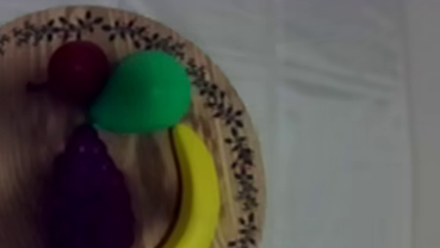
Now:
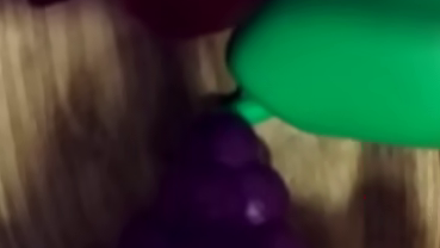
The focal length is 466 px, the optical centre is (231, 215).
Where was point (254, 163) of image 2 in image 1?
[97, 138]
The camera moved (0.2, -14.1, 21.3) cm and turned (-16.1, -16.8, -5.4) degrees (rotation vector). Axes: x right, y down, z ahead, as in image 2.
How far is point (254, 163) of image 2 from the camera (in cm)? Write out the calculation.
Same point in image 1: (97, 138)
Lens distortion: too large to triangulate
Depth ≈ 10.1 cm
